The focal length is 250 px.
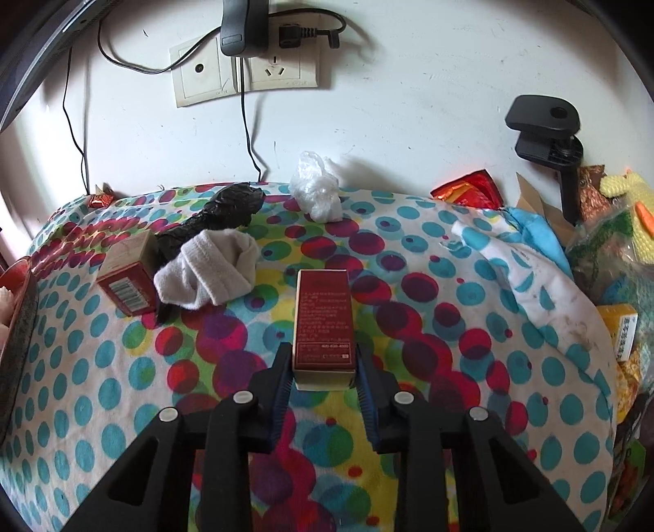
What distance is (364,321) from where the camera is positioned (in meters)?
0.15

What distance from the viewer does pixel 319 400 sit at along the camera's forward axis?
121 millimetres

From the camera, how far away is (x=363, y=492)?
0.284 feet

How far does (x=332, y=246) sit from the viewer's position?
20.3 cm

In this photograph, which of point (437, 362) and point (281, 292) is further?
point (281, 292)

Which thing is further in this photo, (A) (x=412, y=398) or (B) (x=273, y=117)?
(B) (x=273, y=117)

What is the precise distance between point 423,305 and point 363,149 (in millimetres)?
180

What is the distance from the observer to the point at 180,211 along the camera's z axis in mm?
253

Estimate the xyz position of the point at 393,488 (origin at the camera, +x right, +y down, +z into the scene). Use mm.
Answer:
(34, 98, 86)

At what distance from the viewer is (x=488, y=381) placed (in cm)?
11.9

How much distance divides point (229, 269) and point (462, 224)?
0.18m

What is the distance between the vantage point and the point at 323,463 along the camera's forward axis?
0.10 metres

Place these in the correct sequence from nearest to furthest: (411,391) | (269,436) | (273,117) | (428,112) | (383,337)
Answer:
(269,436) → (411,391) → (383,337) → (428,112) → (273,117)

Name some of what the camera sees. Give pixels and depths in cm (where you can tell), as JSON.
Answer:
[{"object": "black clamp stand", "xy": [548, 131]}, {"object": "white sock", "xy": [213, 270], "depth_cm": 13.7}, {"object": "dark red box", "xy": [323, 319], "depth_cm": 11.3}, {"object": "crumpled clear plastic bag", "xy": [317, 192]}, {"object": "yellow box", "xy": [621, 327]}, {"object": "black bag", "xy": [221, 217], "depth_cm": 17.7}]

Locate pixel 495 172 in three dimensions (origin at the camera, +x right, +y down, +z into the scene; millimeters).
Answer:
(204, -130, 223)

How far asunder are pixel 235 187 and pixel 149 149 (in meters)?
0.21

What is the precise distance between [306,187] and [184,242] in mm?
114

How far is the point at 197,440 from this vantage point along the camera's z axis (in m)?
0.06
